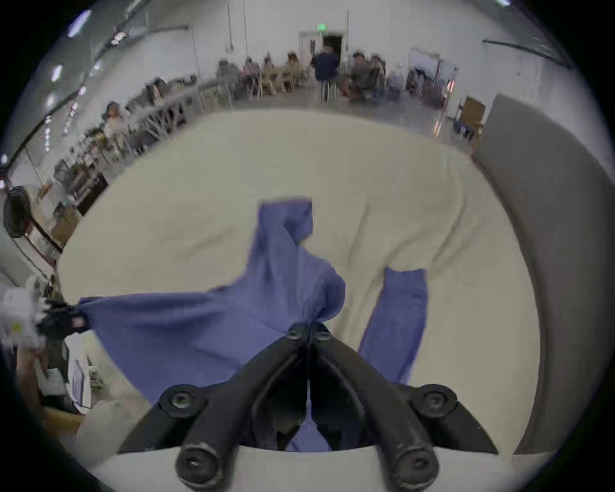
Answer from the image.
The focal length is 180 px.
Can you tell how far point <365, 106> is from the camera?
Answer: 3091 mm.
Check the photo: how much farther is point <355, 175> than point <184, 280>?
Answer: 188 mm.
How far does point <269, 121> lie from the point of view of this shot?
Answer: 822 mm.
How much is the distance from point <355, 175> to point <269, 121>?
Answer: 657 mm.
Relative to the camera, is point <405, 132> nearer than point <440, 184>? (Y/N)
Answer: N.
Camera distance of point <422, 145>?
Answer: 706 mm.
